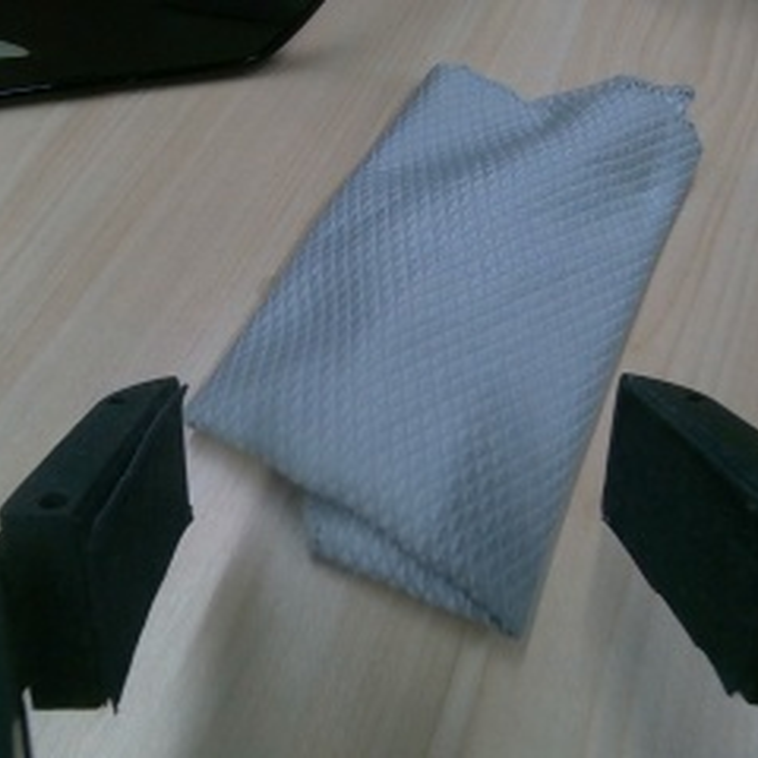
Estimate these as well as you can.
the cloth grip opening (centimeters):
7
